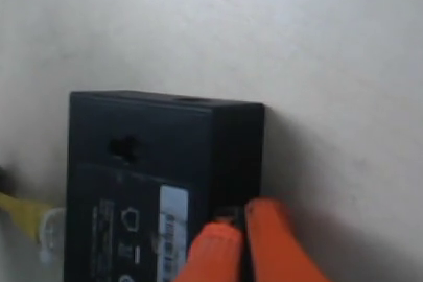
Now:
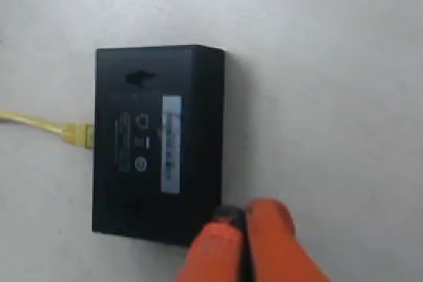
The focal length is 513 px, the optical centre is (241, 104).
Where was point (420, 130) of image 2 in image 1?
out of view
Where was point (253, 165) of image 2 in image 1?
hidden
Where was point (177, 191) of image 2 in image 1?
out of view
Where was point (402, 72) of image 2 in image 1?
out of view
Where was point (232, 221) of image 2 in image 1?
on the gripper
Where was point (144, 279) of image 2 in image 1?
out of view
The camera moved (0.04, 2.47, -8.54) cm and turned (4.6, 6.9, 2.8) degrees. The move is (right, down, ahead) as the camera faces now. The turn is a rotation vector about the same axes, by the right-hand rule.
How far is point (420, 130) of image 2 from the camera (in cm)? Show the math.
In image 1: out of view, so can't triangulate
Depth by eye ≈ 18.3 cm
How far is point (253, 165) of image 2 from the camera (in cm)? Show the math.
In image 1: hidden, so can't triangulate
Depth by eye ≈ 21.7 cm
